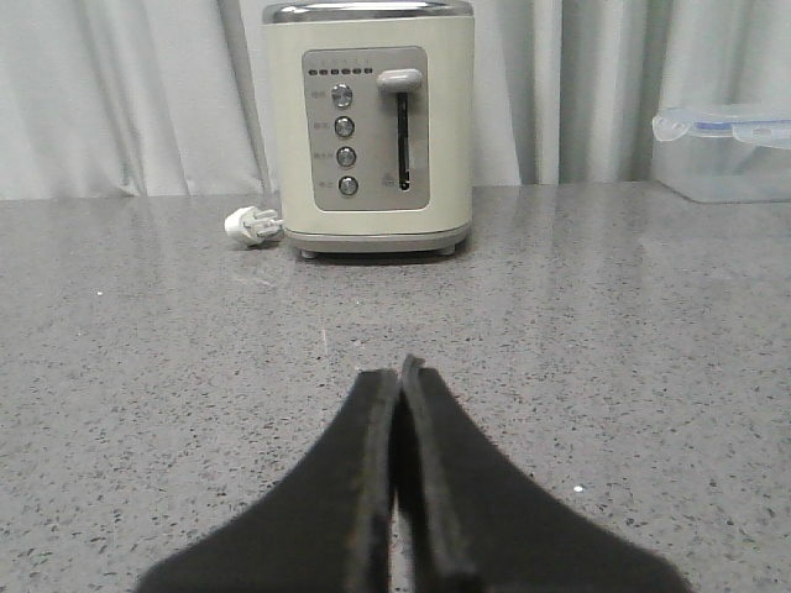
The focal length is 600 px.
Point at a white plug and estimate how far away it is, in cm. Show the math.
Location: (251, 225)
Opposite edges: (253, 206), (253, 245)
Size in pixels = 245 - 206 = 39 px
Real size ~ 3.2 cm
Distance from the camera = focal length * real size / size in pixels = 600 * 3.2 / 39 = 49.2 cm
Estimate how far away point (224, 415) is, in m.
0.282
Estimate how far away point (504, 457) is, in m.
0.085
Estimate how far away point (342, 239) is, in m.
0.445
